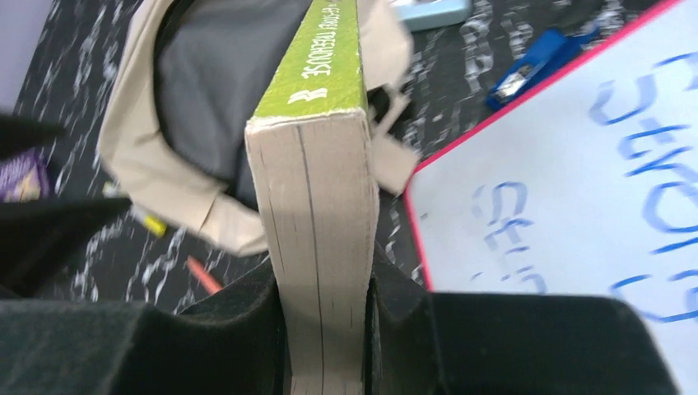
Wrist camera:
Is the spot at pixel (60, 227) or the spot at pixel (225, 292) the nearer one?
Answer: The spot at pixel (225, 292).
At what distance from the camera does the spot at pixel (187, 184) appear?
Answer: Approximately 45.5 centimetres.
does the spot at pixel (271, 73) sit further than 20 centimetres away from the lens
Write 1 for yes and 0 for no.
Answer: 1
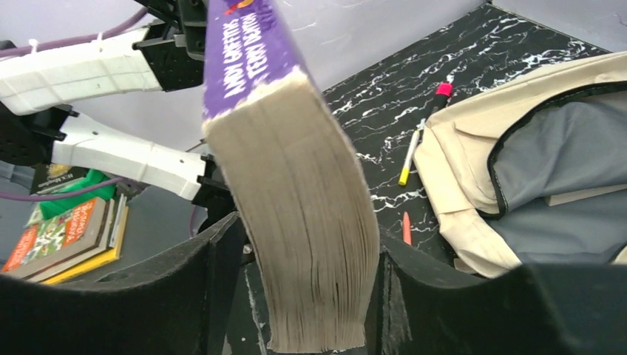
Is the spot at pixel (404, 143) or the spot at pixel (26, 146) the nearer one?
Answer: The spot at pixel (26, 146).
At what distance from the camera does the spot at pixel (531, 32) appear?
Answer: Approximately 68.2 centimetres.
does the spot at pixel (228, 305) sit further than 6 centimetres away from the lens
Write 1 for yes and 0 for no.
Answer: 1
